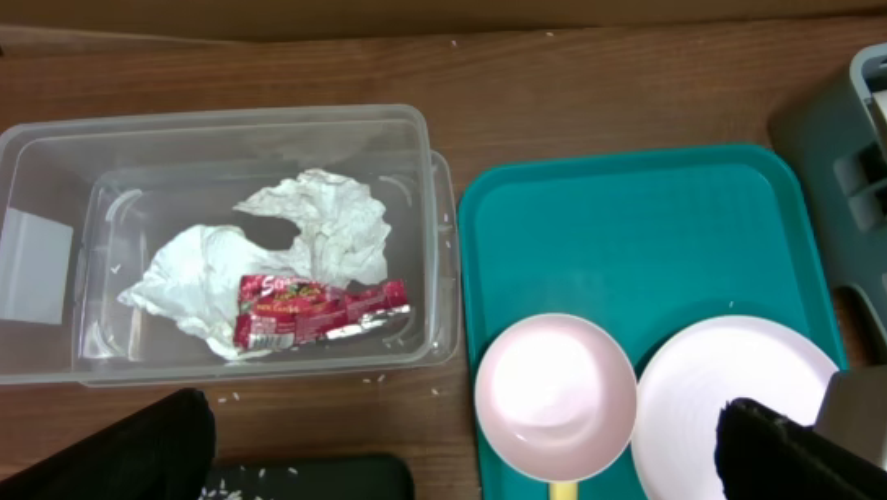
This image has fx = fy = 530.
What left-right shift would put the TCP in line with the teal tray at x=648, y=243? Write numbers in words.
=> sixteen centimetres to the right
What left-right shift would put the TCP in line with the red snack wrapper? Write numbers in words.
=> fourteen centimetres to the left
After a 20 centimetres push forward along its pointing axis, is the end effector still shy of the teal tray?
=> yep
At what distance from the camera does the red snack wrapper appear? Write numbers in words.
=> forty-two centimetres
